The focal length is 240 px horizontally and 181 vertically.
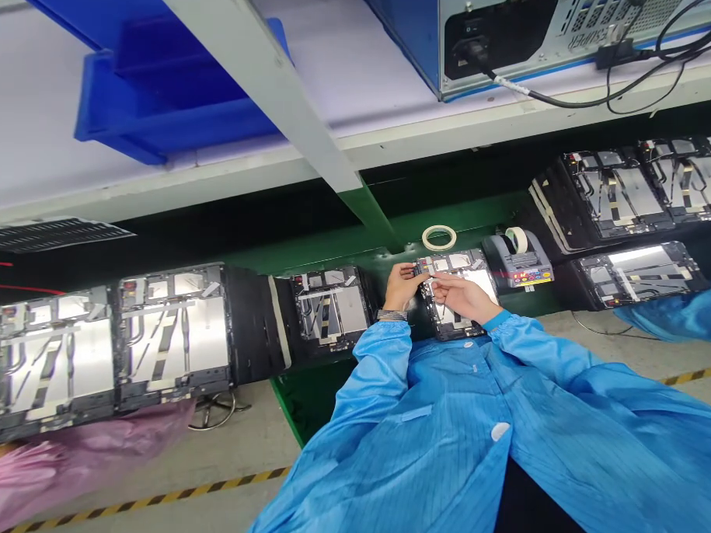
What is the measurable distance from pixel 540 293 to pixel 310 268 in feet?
2.288

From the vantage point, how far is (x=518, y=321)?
1.137ft

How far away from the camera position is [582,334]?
1.032 meters

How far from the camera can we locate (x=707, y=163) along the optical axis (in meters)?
0.298

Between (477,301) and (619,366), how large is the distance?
24.2 centimetres

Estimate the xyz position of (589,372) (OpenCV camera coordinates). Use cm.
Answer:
(32.1, 20.1, 25.8)

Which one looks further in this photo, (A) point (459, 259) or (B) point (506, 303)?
(B) point (506, 303)

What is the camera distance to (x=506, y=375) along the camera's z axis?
0.824 ft

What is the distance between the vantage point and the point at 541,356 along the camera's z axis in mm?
304

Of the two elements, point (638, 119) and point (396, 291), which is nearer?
point (396, 291)

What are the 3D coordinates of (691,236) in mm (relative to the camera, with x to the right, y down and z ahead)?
(956, -120, 452)

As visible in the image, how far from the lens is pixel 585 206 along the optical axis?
1.143ft

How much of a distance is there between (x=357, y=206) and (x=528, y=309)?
57.6 cm

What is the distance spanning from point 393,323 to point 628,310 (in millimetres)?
1039

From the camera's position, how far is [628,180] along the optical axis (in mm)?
338

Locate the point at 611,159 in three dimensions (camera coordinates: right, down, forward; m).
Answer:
(0.483, -0.280, 0.353)

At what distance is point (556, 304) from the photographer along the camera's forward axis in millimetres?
532

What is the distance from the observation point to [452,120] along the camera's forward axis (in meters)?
0.306

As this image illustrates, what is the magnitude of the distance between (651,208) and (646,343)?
4.632ft

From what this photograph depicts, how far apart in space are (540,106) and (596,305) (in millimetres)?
487
